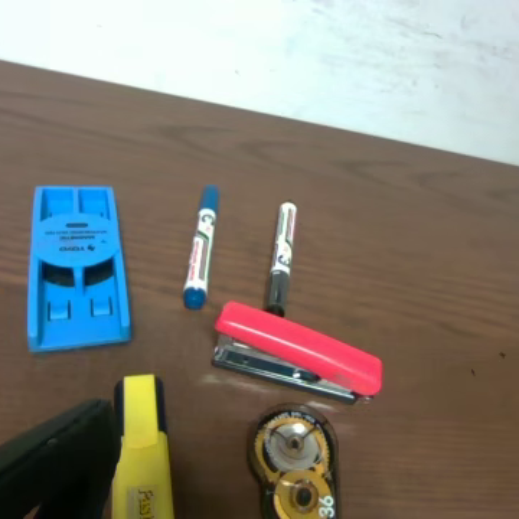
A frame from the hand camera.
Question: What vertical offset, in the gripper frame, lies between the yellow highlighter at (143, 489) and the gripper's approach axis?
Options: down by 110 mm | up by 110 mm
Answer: down by 110 mm

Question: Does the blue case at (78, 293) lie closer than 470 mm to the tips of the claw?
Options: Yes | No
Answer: Yes

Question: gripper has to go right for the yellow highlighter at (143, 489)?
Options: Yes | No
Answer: No

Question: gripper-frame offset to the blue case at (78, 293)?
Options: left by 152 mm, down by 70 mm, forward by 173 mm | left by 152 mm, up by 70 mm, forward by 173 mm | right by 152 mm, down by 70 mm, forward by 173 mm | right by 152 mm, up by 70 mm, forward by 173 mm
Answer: left by 152 mm, down by 70 mm, forward by 173 mm

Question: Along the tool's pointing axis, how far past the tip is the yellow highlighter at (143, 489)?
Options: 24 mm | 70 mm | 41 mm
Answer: 70 mm

